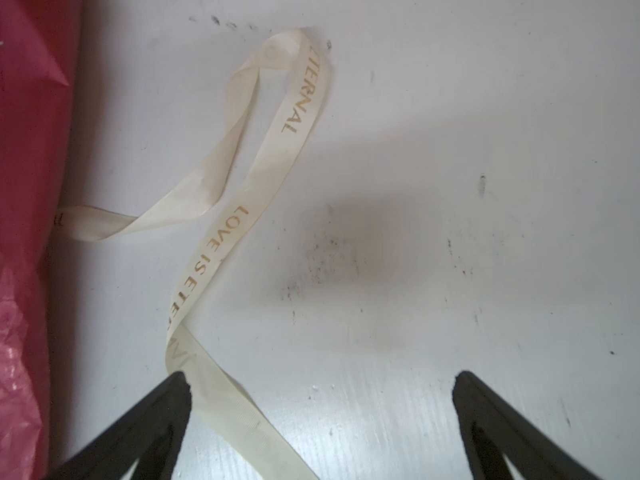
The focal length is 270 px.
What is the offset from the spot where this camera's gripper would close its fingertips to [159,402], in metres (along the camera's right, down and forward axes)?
(-0.046, -0.005, -0.017)

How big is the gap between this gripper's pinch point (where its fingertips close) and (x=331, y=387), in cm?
8.2

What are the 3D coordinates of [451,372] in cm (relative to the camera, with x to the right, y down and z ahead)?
(8.0, 7.5, 16.4)

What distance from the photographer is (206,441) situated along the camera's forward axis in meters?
0.171

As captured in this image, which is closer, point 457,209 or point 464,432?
point 464,432

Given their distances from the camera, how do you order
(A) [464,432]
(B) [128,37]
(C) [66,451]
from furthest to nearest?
(B) [128,37]
(C) [66,451]
(A) [464,432]

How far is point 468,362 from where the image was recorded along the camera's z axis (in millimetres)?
164

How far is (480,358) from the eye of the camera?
6.43 inches

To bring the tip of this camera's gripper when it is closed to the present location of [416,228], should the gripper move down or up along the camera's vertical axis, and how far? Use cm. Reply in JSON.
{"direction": "up", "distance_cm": 5.6}

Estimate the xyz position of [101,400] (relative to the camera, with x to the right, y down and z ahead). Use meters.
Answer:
(-0.143, 0.098, 0.180)

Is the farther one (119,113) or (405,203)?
(119,113)

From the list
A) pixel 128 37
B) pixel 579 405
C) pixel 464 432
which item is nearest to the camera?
pixel 464 432

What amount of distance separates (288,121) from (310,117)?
0.016 m

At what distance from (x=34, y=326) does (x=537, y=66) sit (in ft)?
1.151

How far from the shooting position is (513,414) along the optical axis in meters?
0.074

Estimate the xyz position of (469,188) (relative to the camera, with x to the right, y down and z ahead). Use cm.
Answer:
(9.8, -3.2, 17.4)

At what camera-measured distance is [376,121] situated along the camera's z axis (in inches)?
7.24

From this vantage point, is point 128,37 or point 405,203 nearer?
point 405,203

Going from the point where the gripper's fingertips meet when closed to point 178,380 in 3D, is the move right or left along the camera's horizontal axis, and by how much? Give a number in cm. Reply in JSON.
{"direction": "left", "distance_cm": 4.6}

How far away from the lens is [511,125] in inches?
6.93

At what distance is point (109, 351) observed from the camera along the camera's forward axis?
0.183 meters

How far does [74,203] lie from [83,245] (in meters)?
0.031

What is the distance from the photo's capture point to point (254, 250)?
182mm

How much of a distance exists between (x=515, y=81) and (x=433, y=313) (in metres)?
0.156

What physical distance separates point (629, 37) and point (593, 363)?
7.95 inches

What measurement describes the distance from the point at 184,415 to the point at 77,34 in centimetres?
24.4

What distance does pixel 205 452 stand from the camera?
0.560 ft
